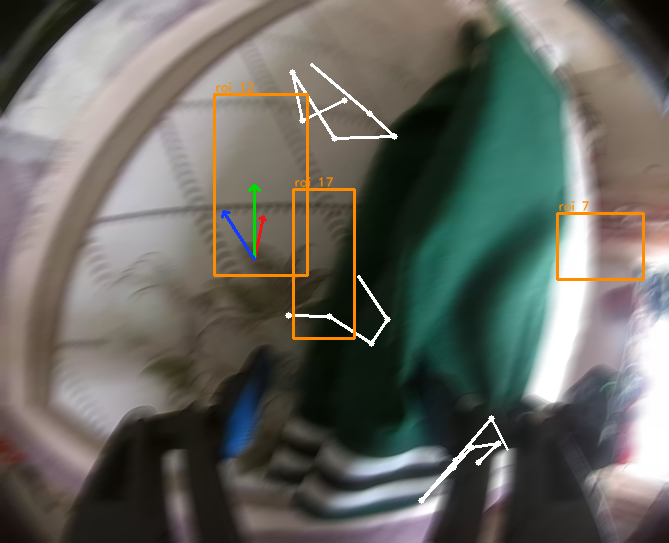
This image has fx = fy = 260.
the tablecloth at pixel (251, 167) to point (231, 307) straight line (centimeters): 7.3
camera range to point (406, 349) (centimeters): 9.6
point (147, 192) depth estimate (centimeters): 9.7
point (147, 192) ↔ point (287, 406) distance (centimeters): 14.0
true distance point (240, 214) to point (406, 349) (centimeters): 10.1
